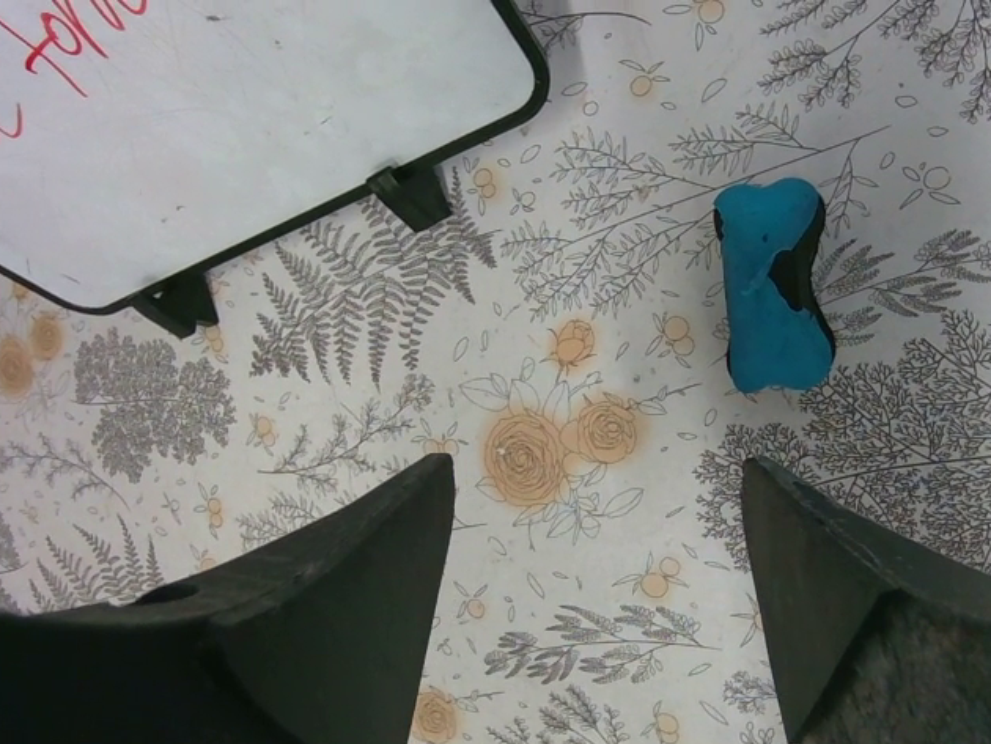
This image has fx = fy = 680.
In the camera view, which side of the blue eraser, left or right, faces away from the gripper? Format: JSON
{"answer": "right"}
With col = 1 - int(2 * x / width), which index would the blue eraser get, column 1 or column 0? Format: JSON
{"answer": "column 0"}
